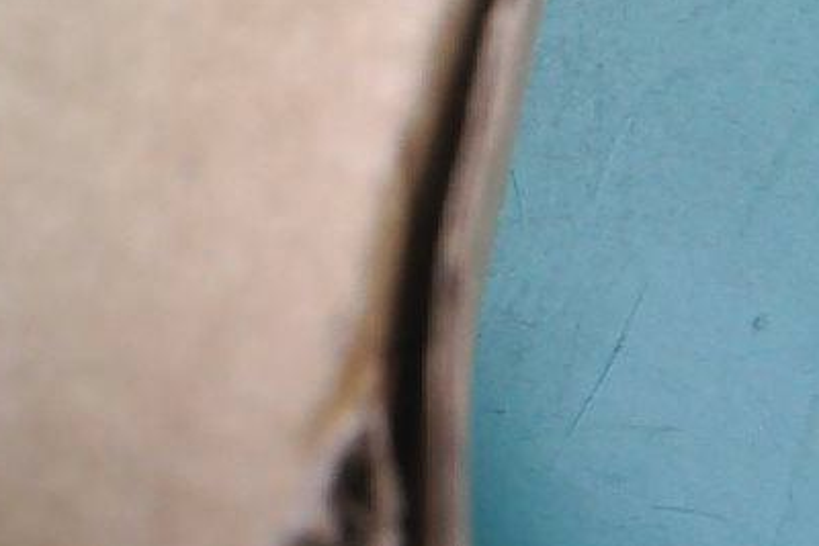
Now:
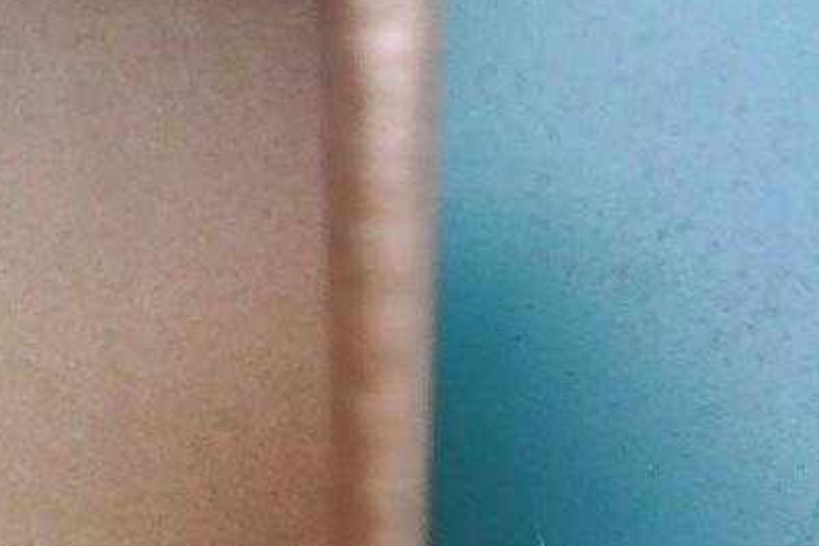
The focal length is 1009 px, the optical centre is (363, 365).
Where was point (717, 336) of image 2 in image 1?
[699, 8]
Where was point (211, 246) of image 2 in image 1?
out of view
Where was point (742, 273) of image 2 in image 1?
out of view
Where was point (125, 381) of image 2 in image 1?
out of view
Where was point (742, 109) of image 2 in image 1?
out of view
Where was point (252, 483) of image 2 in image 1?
out of view
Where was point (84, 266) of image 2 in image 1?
out of view
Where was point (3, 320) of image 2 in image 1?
out of view
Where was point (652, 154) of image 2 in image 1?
out of view
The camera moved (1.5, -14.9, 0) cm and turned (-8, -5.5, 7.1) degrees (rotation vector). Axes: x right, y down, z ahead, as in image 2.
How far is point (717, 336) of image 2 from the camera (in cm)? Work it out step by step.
In image 1: (699, 8)
Lens distortion: small
With the camera's turn undone = (699, 8) rotated by (8, 5.5, -7.1) degrees = (776, -228)
Parallax in y = -228 - 336 = -564 px
Pixels from centre = -228 - 365 = -593 px
Depth = (focal length * move down - pixels from centre * move ahead) / parallax = (1009 * (-14.9) - (-593) * 0) / (-564) = (-15034.1 - 0) / (-564) = -15034.1 / (-564) = 26.7 cm
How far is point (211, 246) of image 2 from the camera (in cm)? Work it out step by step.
In image 1: out of view, so can't triangulate
Depth by eye: about 15.5 cm
